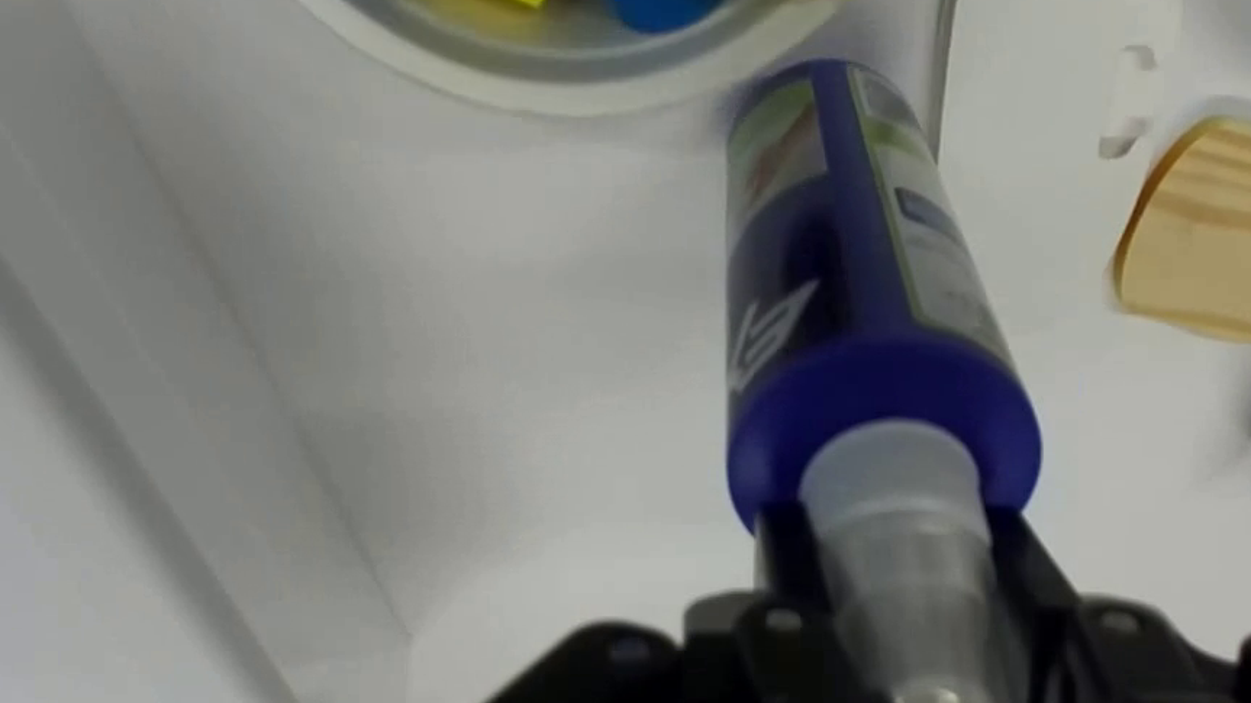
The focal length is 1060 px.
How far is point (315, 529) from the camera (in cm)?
34.9
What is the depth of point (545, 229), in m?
0.31
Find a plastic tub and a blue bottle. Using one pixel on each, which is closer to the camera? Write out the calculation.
Plastic tub: pixel (532, 60), depth ≈ 26.7 cm
Blue bottle: pixel (880, 408), depth ≈ 16.2 cm
Compare the depths: 16.2 < 26.7
Closer: blue bottle
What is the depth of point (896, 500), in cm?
15.0
